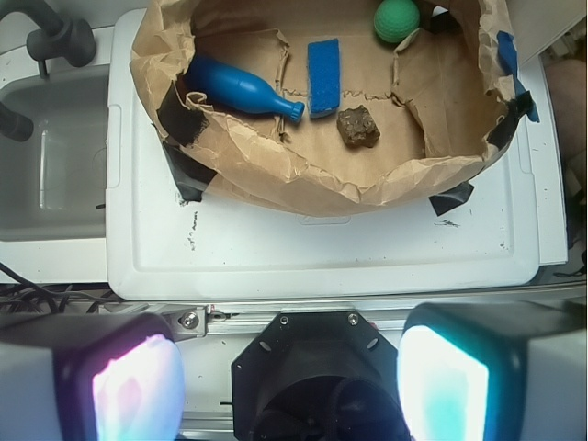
Is the width of the blue sponge strip above 7 centimetres?
=> Nope
From where this photo was taken, how far away is the green ball? I need it in centimeters.
=> Depth: 25.5 centimetres.
How far off is the blue sponge strip at (x=323, y=65) from the green ball at (x=398, y=20)? I need it in centimeters.
=> 7.8 centimetres
Camera-to-blue bowling-pin bottle range? I need it in centimeters.
=> Roughly 25.9 centimetres.
